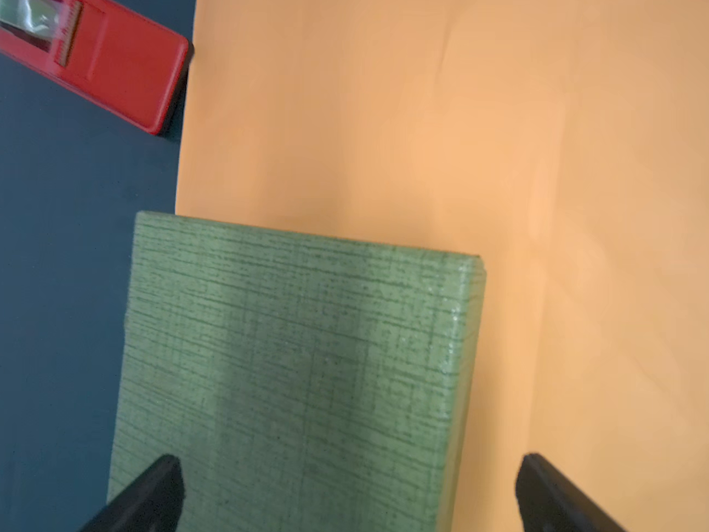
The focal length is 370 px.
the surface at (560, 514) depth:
3.0 in
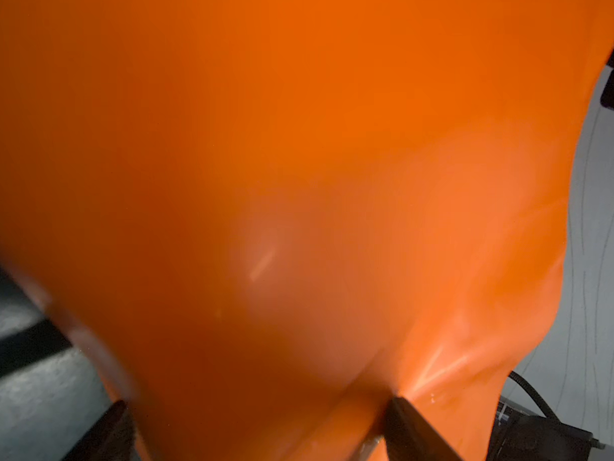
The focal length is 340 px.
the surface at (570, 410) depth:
30.1 in
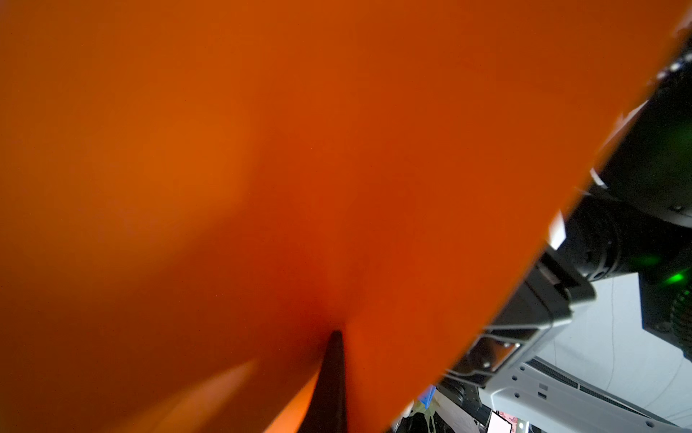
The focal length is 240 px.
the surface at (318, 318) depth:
3.9 in
